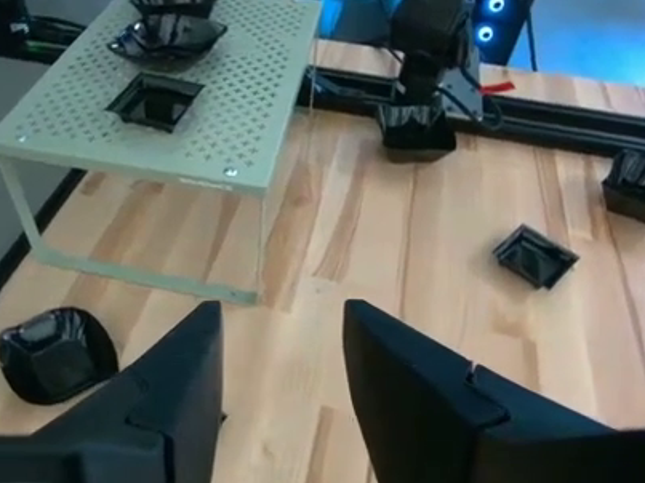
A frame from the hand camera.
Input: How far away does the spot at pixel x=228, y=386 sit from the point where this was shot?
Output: 42.9 cm
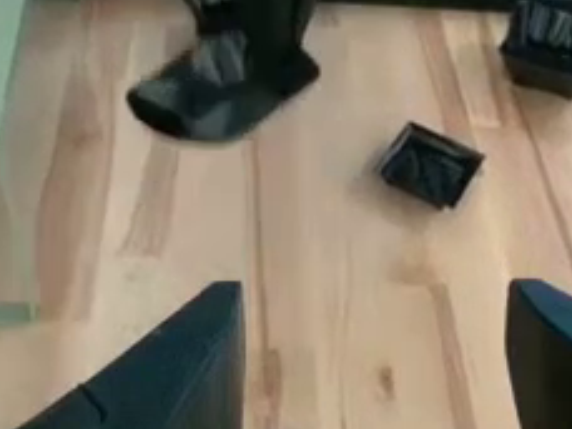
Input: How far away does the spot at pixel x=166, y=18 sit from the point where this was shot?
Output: 67.7 cm
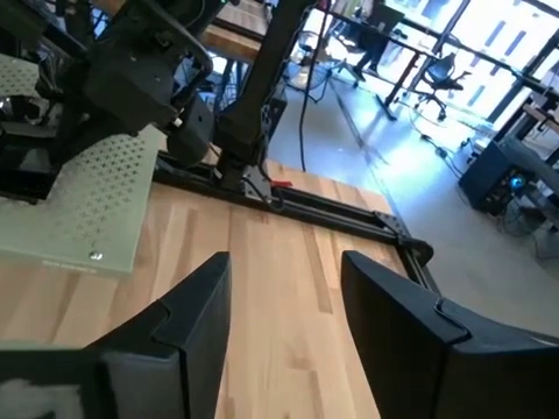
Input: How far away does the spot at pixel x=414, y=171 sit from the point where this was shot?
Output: 358.5 cm
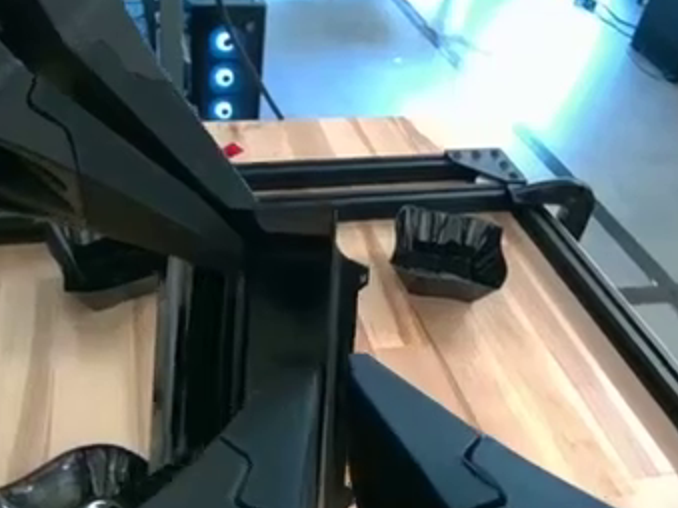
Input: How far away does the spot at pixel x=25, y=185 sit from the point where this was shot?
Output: 13.2 cm
